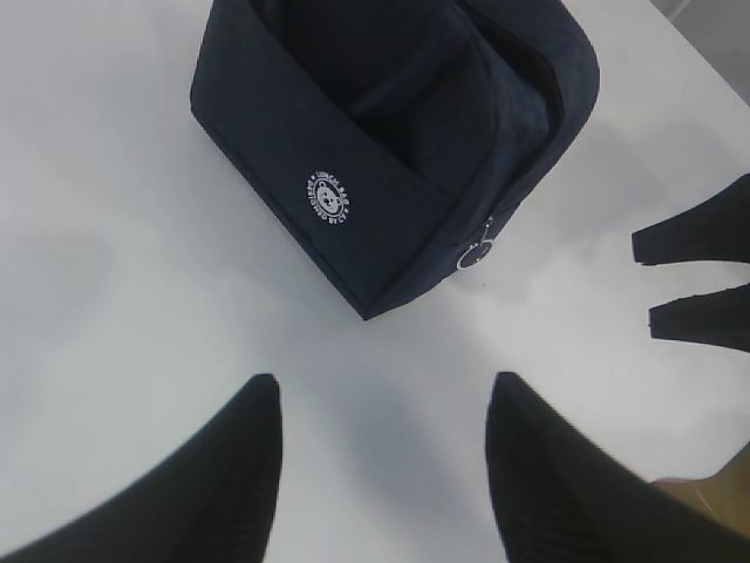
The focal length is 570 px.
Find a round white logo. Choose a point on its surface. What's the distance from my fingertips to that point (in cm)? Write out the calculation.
Where the fingertips would meet: pixel (386, 414), depth ≈ 12.0 cm
Round white logo: pixel (331, 199), depth ≈ 34.3 cm
Ahead = object depth - fingertip depth = 34.3 - 12.0 = 22.3 cm
Right of the fingertips ≈ -2.9 cm
Down from the fingertips ≈ -6.9 cm
Straight-line distance = √(ahead² + right² + down²) = √(22.3² + (-2.9)² + (-6.9)²) = 23.5 cm
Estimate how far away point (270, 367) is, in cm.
35.7
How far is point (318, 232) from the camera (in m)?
0.371
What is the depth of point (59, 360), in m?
0.324
